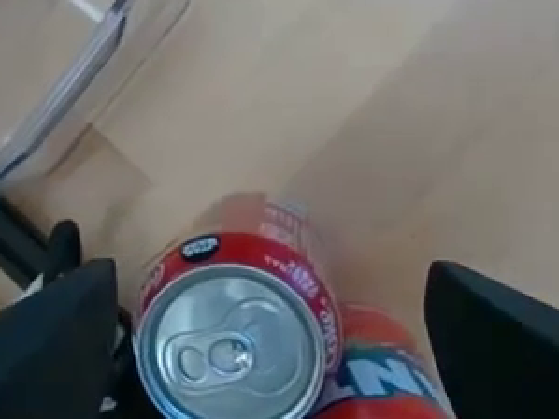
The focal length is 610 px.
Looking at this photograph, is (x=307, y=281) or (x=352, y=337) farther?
(x=352, y=337)

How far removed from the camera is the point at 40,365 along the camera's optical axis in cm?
7.0

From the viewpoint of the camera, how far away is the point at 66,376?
0.079 metres

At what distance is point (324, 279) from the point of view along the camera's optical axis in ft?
0.628

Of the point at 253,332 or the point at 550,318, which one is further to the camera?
the point at 253,332

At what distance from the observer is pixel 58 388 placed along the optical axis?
76mm

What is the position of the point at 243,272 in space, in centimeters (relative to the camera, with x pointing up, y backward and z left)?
(-1.8, -17.5, 1.1)

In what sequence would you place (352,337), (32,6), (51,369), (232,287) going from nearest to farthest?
(51,369)
(232,287)
(352,337)
(32,6)

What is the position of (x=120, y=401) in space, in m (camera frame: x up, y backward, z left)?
(-0.088, -0.272, 0.073)

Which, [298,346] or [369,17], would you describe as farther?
[369,17]

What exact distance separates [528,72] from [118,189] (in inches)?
7.61

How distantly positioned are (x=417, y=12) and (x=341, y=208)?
0.094m

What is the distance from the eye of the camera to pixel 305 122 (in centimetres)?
28.2

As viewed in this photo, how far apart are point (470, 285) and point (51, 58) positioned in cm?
24.0

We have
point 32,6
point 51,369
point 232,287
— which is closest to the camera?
point 51,369

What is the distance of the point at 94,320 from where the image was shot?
0.090 meters

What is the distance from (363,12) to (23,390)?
0.806ft

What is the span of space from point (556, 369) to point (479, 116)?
8.76 inches

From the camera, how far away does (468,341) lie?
9.5 centimetres

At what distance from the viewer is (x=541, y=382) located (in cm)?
7.9

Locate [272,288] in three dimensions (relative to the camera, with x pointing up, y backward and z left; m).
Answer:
(-0.023, -0.177, 0.003)

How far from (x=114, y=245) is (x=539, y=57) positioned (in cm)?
21.2

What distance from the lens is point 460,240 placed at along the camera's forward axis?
0.953 ft
